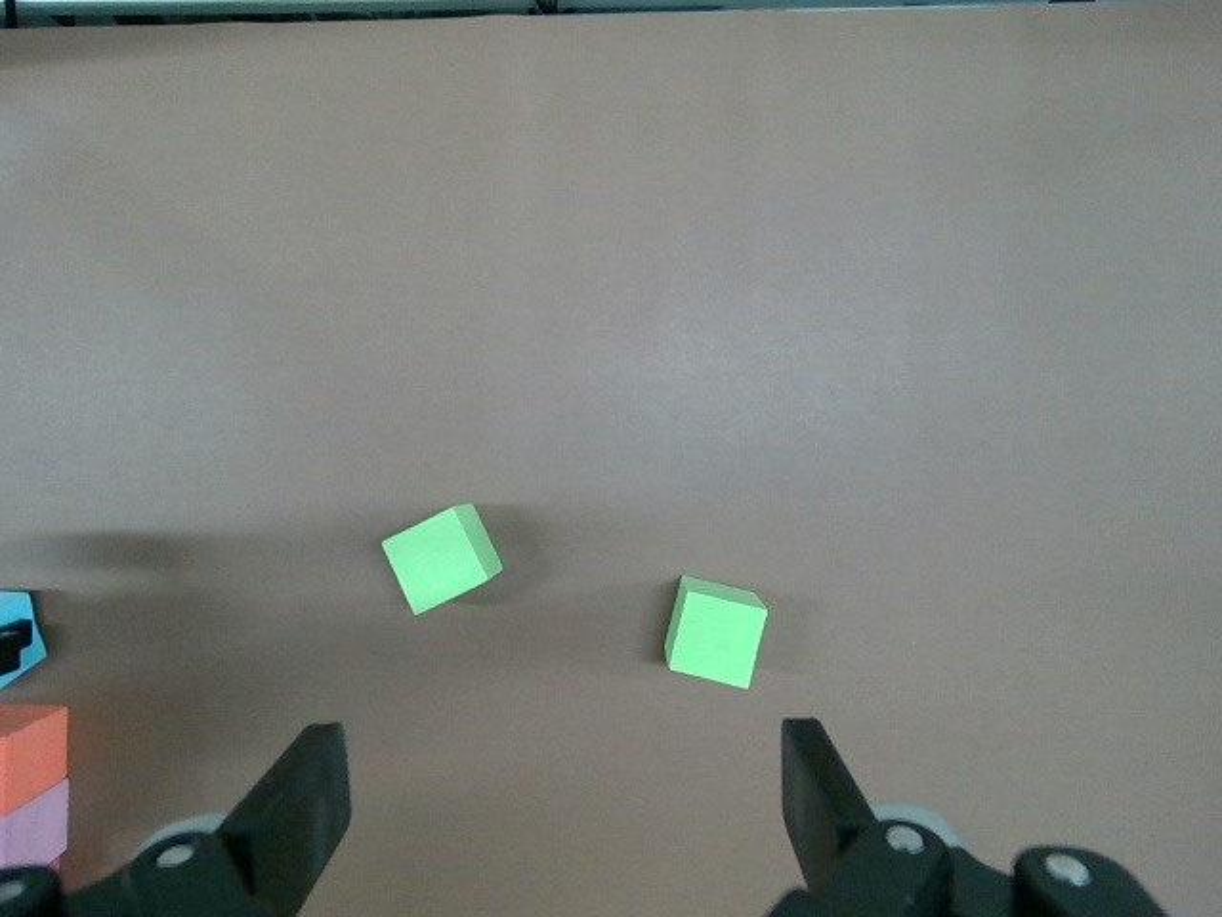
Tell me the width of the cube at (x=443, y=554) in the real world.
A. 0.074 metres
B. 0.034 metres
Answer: A
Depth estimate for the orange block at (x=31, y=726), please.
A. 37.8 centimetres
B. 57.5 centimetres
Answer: B
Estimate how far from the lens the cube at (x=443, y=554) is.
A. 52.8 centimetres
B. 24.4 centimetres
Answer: A
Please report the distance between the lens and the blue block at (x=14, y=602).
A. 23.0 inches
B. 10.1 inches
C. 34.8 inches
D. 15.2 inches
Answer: A
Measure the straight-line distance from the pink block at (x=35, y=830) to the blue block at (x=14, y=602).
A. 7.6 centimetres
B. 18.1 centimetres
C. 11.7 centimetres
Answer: B
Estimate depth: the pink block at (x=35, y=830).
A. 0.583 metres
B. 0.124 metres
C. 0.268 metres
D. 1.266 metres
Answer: A
